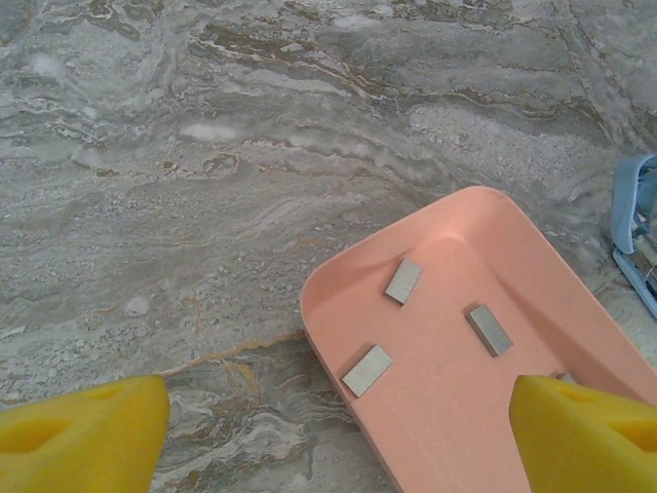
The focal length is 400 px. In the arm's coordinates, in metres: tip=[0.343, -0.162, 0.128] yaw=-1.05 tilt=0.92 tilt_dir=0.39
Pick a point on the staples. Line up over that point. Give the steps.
Staples: at (403, 280)
Spot straight below the gripper: (301, 424)
Offset right in the picture ≈ 0.054 m
Offset up in the picture ≈ 0.074 m
Picture right, in the arm's axes = (cos(yaw), sin(yaw)) = (cos(-1.05), sin(-1.05)) = (0.498, -0.867)
Picture up, in the arm's axes = (-sin(yaw), cos(yaw)) = (0.867, 0.498)
Move = offset right × picture right + offset up × picture up = 0.054 × (0.498, -0.867) + 0.074 × (0.867, 0.498) = (0.091, -0.010) m
New position = tip + move = (0.343, -0.162) + (0.091, -0.010) = (0.434, -0.172) m
Length of the move = √(0.091² + (-0.010)²) = 0.092 m
Lined up before the move (within 0.02 m)? 0.092 ≥ 0.02, so no
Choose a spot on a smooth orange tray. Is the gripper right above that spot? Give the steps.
Smooth orange tray: at (452, 410)
Spot straight below the gripper: (301, 424)
Offset right in the picture ≈ 0.077 m
Offset up in the picture ≈ 0.007 m
Picture right, in the arm's axes = (cos(yaw), sin(yaw)) = (cos(-1.05), sin(-1.05)) = (0.498, -0.867)
Picture up, in the arm's axes = (-sin(yaw), cos(yaw)) = (0.867, 0.498)
Move = offset right × picture right + offset up × picture up = 0.077 × (0.498, -0.867) + 0.007 × (0.867, 0.498) = (0.044, -0.063) m
New position = tip + move = (0.343, -0.162) + (0.044, -0.063) = (0.387, -0.225) m
Length of the move = √(0.044² + (-0.063)²) = 0.077 m
Lined up (within 0.02 m)? 0.077 ≥ 0.02, so no
